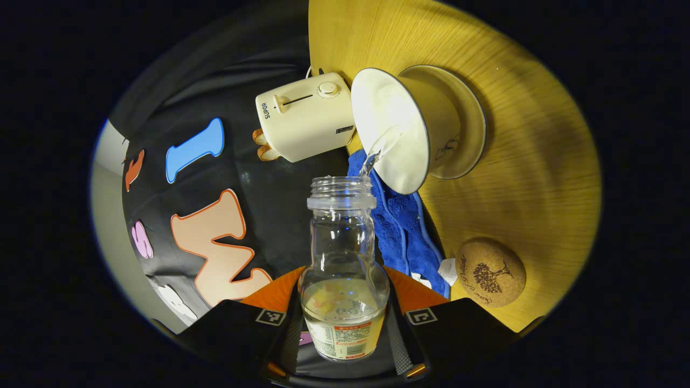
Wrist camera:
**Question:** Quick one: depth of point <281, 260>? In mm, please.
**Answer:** 394 mm

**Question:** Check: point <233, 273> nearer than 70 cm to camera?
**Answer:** yes

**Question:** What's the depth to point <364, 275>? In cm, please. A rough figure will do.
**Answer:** 9 cm

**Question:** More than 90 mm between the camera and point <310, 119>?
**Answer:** yes

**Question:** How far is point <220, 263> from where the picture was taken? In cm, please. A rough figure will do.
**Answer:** 35 cm

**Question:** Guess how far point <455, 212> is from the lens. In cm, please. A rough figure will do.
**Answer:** 15 cm

